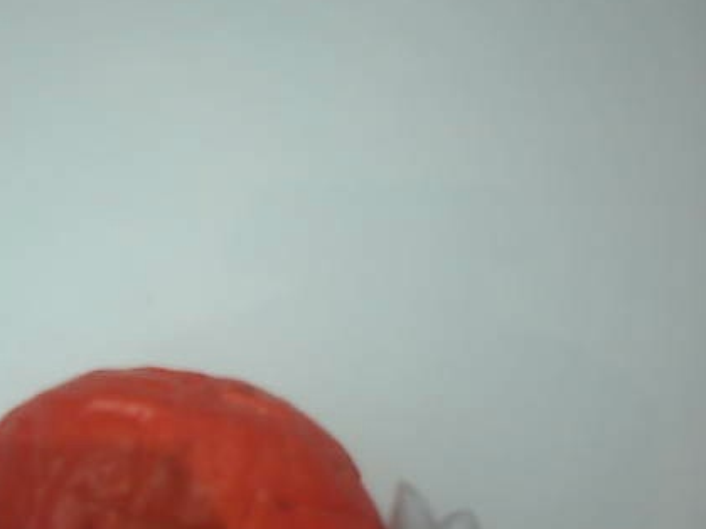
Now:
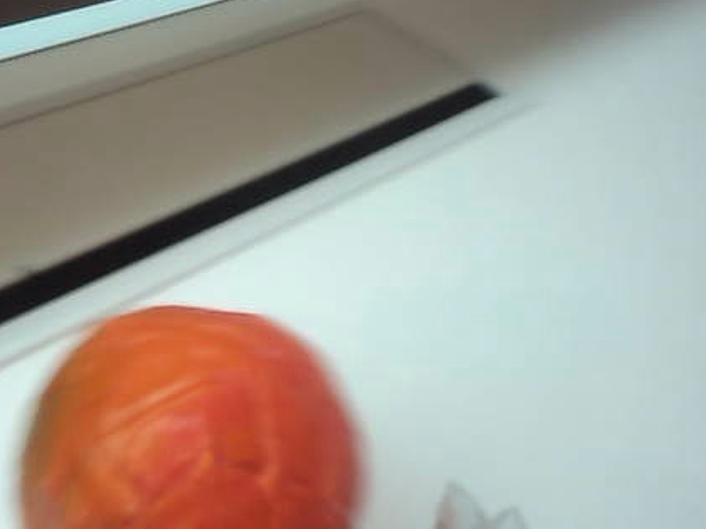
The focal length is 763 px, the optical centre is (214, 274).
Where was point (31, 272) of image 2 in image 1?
out of view
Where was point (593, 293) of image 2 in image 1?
[230, 21]
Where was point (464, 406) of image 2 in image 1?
[46, 106]
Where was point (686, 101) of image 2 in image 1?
out of view
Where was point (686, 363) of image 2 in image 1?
[301, 85]
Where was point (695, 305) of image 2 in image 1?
[331, 39]
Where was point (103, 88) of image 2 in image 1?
out of view
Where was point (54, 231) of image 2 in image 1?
out of view
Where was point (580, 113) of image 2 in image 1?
out of view
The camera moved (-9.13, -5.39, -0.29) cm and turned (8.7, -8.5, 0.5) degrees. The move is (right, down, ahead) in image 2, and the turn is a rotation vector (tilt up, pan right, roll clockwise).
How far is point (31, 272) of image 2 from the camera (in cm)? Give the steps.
Same point in image 1: out of view, so can't triangulate
Depth by eye ≈ 25.2 cm
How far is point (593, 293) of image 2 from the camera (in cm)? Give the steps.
Same point in image 1: (230, 21)
Lens distortion: small
Corrected for the turn = (230, 21) rotated by (-8.7, 8.5, -0.5) degrees = (340, 141)
Shift in x = 340 - 593 = -253 px
Pixels from centre = 340 - 214 = 126 px
Depth = (focal length × move right - pixels from centre × move ahead) / shift = (763 × (-9.13) - 126 × (-0.29)) / (-253) = (-6966.19 - (-36.54)) / (-253) = -6929.65 / (-253) = 27.4 cm
